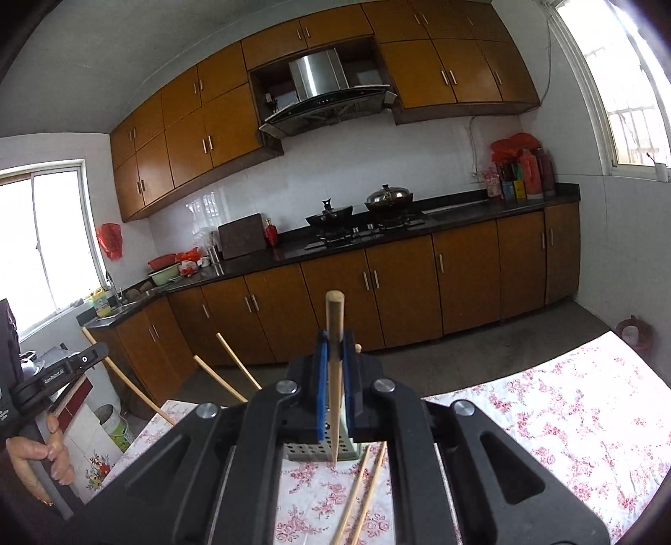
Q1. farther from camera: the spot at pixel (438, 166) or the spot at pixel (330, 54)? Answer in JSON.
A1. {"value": "spot at pixel (438, 166)"}

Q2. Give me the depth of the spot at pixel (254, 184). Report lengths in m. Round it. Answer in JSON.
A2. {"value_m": 1.9}

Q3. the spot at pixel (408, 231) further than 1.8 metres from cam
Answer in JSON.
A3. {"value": false}

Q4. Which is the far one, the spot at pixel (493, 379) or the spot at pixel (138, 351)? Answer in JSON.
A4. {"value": "spot at pixel (138, 351)"}

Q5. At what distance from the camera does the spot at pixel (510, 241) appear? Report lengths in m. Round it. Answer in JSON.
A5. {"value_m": 1.2}

